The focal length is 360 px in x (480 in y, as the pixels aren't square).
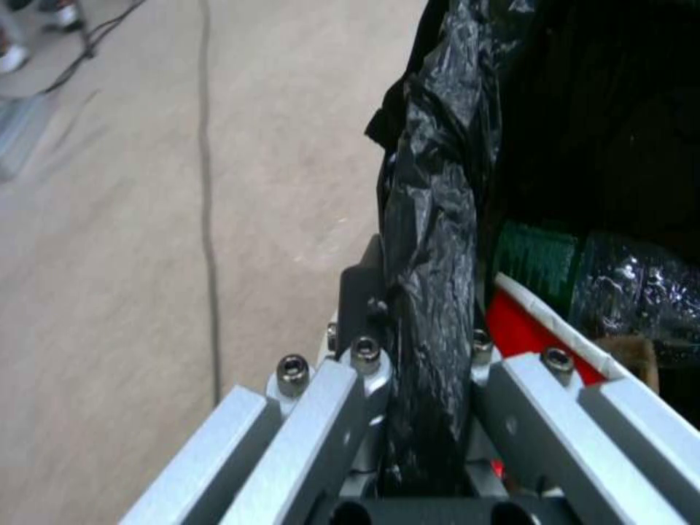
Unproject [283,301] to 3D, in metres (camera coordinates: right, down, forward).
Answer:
(-0.103, 0.044, 0.584)

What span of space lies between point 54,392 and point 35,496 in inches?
4.76

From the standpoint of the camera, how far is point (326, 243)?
0.614 meters

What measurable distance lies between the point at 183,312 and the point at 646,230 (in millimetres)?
602

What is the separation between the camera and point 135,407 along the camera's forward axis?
1.751 ft

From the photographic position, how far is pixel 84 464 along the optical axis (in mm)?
507

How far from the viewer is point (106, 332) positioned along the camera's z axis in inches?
23.96

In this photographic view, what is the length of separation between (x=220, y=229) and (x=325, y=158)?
0.746 feet

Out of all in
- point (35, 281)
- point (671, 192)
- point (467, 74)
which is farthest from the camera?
point (35, 281)

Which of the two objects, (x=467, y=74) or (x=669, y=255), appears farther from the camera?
(x=669, y=255)

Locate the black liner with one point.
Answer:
[430,292]

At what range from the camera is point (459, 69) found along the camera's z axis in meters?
0.124

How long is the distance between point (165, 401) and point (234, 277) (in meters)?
0.185

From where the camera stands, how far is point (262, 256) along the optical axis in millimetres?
635

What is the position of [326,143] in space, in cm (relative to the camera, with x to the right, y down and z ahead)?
(-4.1, -18.7, 72.5)

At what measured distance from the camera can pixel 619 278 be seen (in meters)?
0.239

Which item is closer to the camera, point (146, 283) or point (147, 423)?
point (147, 423)

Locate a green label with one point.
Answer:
[538,254]

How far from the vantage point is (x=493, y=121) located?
12.4 centimetres
